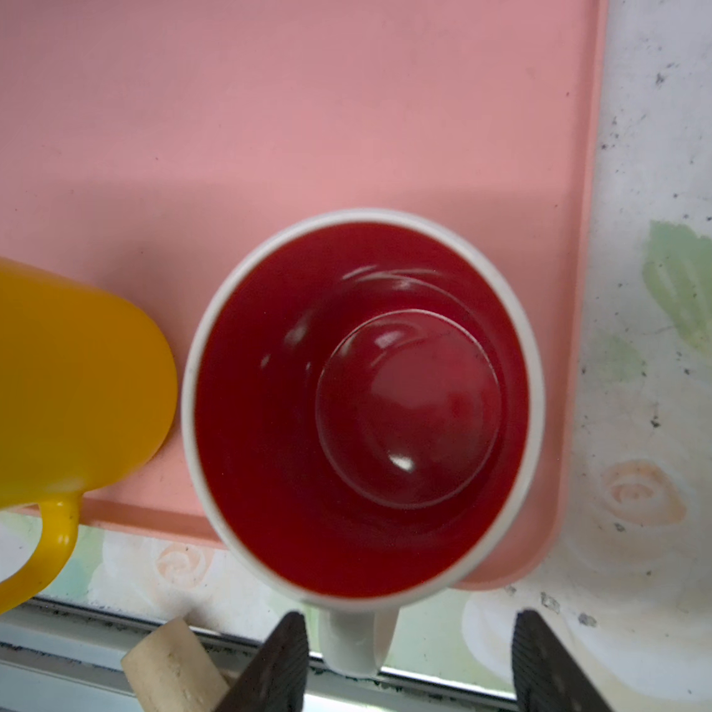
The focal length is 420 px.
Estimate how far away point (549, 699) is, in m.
0.07
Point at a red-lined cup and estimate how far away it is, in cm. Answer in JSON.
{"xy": [361, 400], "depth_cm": 16.6}
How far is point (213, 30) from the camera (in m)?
0.19
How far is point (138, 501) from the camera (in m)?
0.19
